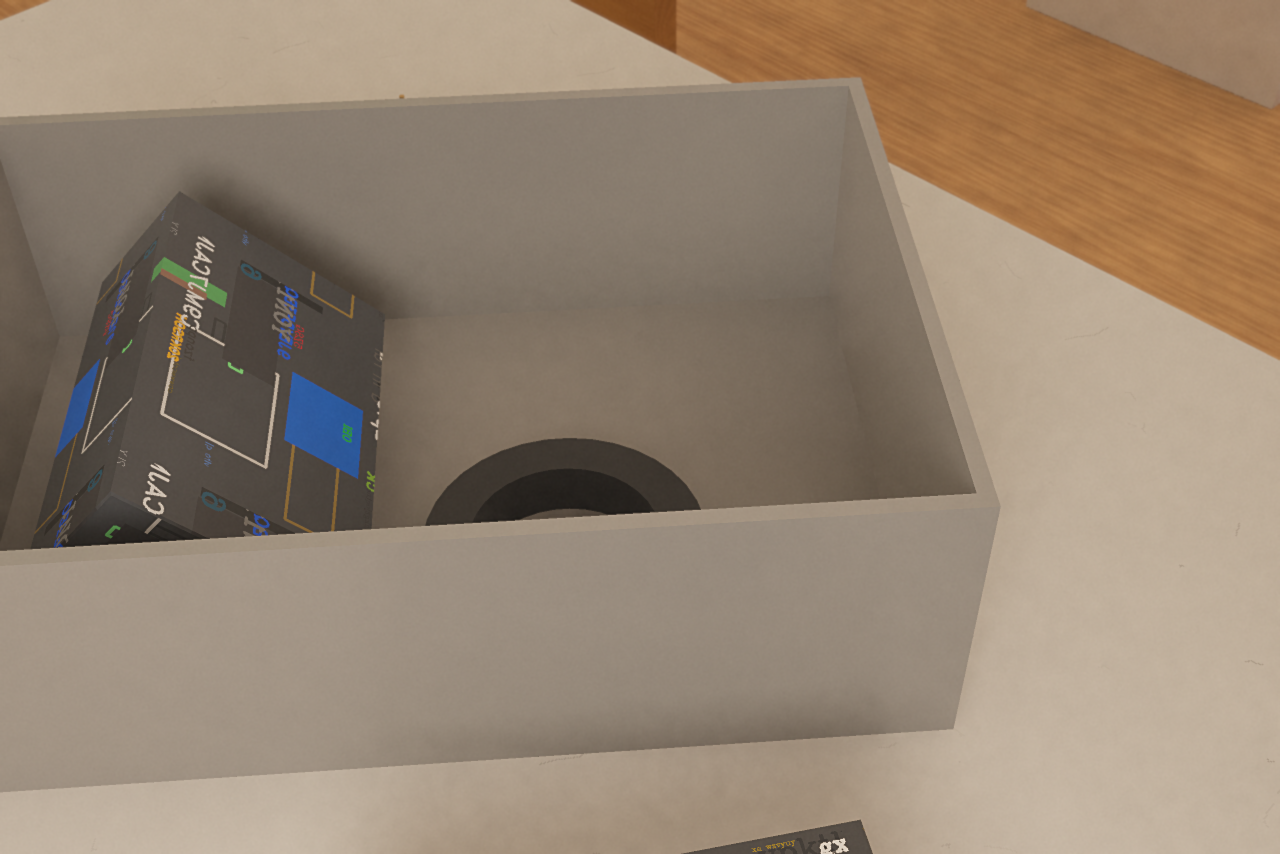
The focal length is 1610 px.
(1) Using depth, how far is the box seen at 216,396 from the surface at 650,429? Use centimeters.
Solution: 20.1 cm.
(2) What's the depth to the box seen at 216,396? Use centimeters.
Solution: 59.4 cm.
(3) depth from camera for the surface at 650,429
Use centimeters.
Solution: 71.4 cm.
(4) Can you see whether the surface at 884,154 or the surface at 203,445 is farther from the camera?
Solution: The surface at 884,154.
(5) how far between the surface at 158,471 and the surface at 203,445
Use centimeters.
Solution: 2.6 cm.
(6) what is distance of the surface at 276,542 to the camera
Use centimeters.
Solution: 50.8 cm.
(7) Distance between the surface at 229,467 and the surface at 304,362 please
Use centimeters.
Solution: 7.9 cm.
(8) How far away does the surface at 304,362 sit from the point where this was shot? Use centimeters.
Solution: 64.3 cm.
